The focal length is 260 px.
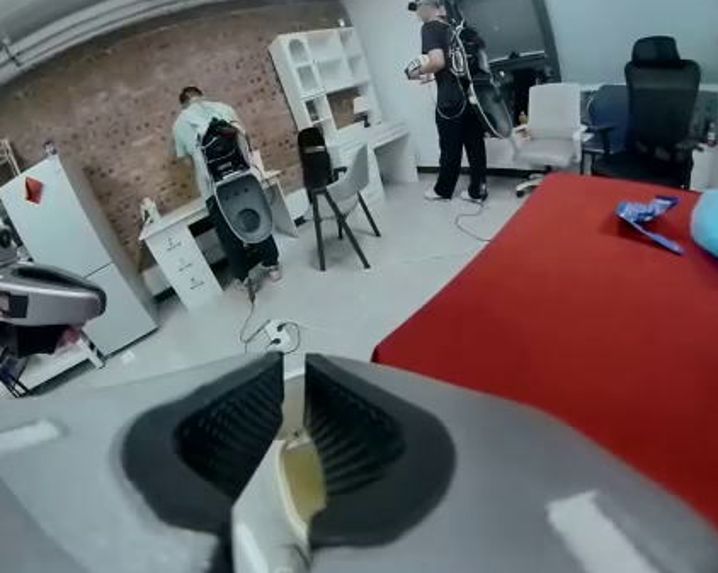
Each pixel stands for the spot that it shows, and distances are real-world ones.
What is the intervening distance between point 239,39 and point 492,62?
259.7 centimetres

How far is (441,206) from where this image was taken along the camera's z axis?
2.27 meters

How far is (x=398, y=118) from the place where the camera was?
2.74m

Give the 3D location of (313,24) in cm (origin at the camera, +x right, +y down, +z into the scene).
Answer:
(-33.0, -286.9, 190.4)

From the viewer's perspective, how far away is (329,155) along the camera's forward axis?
2160 mm

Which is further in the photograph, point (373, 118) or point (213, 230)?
point (373, 118)

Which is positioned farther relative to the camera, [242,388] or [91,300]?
[91,300]

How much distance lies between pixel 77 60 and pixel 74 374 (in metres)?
2.70

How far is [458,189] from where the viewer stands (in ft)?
8.06

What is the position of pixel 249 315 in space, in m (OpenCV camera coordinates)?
(-0.732, 0.219, 1.658)

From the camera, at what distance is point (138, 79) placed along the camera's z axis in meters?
1.16

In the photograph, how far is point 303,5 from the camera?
5.691 ft

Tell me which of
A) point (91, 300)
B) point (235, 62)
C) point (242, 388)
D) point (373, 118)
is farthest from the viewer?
point (373, 118)

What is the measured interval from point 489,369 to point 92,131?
2.72 metres

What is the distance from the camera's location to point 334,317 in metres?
1.51

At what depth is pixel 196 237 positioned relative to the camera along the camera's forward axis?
1.97 m

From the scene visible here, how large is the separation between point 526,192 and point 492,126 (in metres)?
0.67
